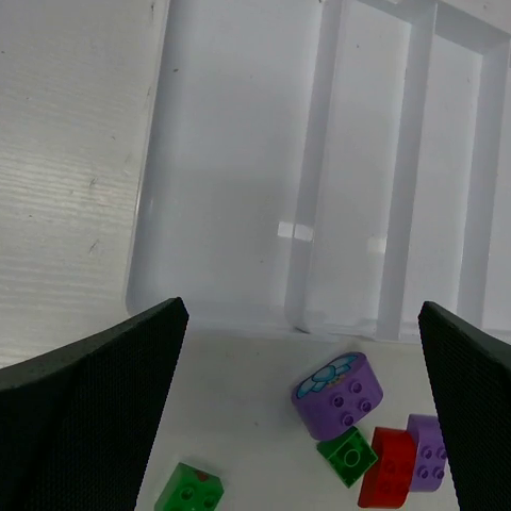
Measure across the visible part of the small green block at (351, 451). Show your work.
True size: about 3.0 cm
Opposite edges: (332, 466), (365, 441)
Apparent size = sqrt((365 - 332)^2 + (466 - 441)^2) = 41 px
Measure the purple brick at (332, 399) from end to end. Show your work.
True size: about 5.8 cm
Opposite edges: (303, 420), (373, 372)
Apparent size = sqrt((373 - 303)^2 + (420 - 372)^2) = 85 px
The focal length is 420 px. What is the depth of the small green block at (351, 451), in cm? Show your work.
Depth = focal length * true size / apparent size = 420 * 3.0 / 41 = 30.7 cm
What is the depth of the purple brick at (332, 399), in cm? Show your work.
Depth = focal length * true size / apparent size = 420 * 5.8 / 85 = 28.7 cm
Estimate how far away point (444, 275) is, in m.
0.36
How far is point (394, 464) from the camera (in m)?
0.32
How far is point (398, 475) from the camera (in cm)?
32.3
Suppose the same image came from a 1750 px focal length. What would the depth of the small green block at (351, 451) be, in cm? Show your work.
Depth = focal length * true size / apparent size = 1750 * 3.0 / 41 = 128.0 cm
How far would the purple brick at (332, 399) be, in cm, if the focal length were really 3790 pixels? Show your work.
Depth = focal length * true size / apparent size = 3790 * 5.8 / 85 = 258.6 cm
